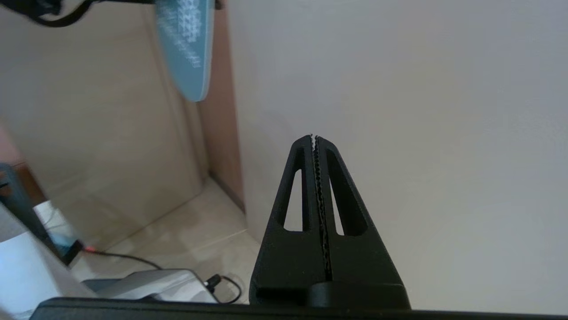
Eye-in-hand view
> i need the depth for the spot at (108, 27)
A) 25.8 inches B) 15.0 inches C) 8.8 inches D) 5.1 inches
A
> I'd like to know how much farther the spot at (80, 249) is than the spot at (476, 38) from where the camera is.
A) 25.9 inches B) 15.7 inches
A
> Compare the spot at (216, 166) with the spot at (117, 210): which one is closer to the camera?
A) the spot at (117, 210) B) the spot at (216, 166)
A
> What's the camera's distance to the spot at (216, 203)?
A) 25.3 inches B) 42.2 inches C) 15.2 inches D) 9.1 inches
B
